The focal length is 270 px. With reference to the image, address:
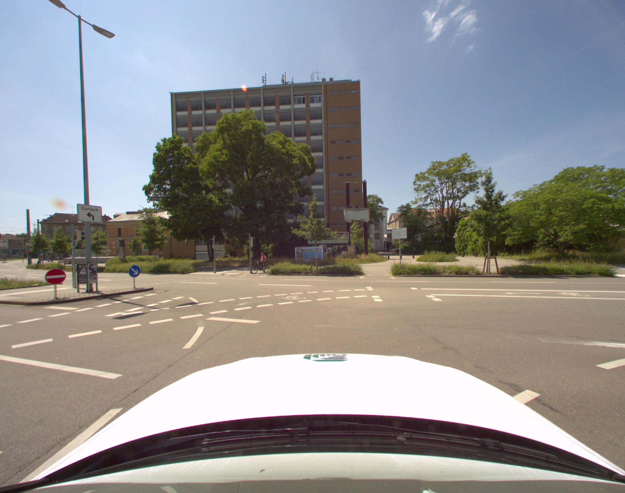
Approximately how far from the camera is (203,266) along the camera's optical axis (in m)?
33.5

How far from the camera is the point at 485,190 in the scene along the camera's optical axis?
17.1 meters

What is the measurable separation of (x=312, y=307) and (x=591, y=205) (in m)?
22.6

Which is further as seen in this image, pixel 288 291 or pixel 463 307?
pixel 288 291

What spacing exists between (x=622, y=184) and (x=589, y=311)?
19509 millimetres

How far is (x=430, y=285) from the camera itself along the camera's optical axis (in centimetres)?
1289

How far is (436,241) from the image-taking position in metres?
48.0

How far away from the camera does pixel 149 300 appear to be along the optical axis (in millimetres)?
10377

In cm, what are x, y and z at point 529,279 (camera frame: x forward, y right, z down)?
(1422, 1195, 183)

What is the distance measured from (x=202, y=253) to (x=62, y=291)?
36.0m

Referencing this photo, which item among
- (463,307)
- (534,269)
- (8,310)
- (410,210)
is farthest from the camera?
(410,210)

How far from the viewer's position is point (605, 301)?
7836 mm

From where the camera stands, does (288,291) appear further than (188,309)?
Yes

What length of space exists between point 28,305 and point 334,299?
35.3 ft

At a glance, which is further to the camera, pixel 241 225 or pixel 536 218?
pixel 241 225

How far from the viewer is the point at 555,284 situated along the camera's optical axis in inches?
482

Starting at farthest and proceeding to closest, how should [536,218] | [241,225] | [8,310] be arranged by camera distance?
[241,225]
[536,218]
[8,310]

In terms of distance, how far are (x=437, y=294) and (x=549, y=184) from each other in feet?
65.1

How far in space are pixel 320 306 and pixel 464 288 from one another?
724 cm

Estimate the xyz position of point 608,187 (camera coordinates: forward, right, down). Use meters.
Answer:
(21.35, 24.50, -4.84)

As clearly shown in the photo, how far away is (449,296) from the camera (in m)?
9.22

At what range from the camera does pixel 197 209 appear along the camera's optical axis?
97.2ft

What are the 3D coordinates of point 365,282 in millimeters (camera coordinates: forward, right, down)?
(14505, 2890, 1996)
